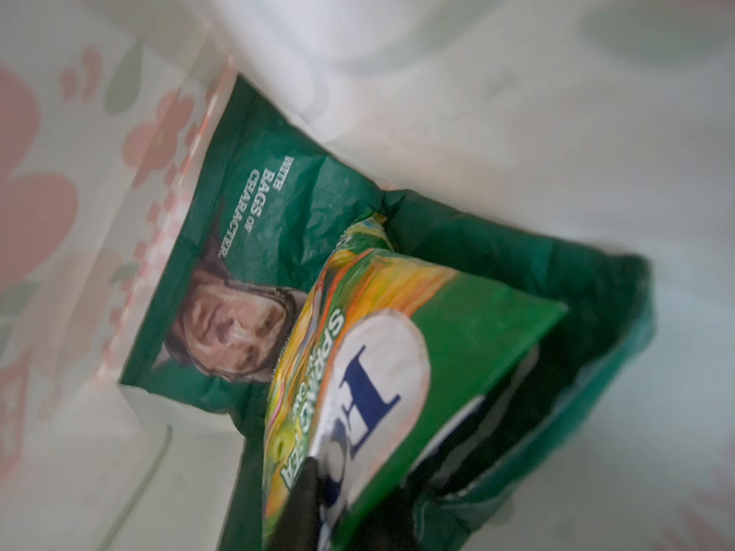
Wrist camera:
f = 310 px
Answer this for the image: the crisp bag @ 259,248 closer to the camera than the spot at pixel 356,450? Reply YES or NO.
NO

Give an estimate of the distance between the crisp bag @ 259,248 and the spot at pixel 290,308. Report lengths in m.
0.037

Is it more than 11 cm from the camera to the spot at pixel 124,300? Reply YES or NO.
YES

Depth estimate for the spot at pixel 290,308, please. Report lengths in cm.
17.8

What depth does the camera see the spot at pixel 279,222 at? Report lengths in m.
0.162

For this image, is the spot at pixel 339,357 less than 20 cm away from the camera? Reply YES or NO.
YES

